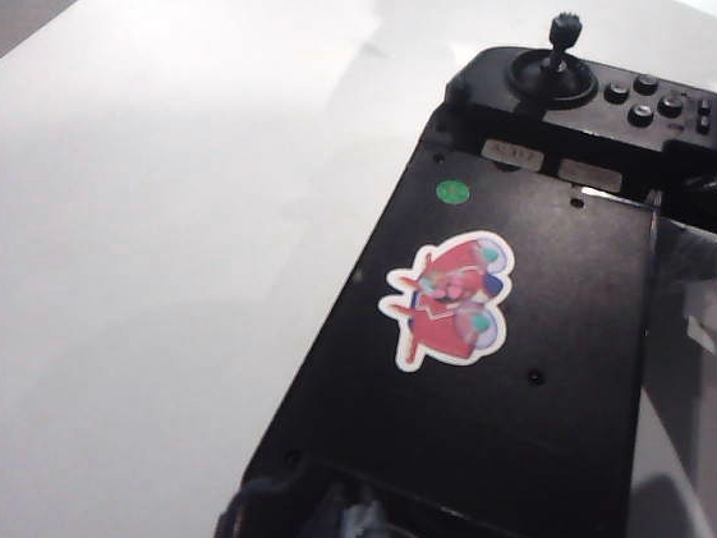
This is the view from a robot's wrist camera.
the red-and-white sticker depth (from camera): 15.7 cm
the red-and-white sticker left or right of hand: right
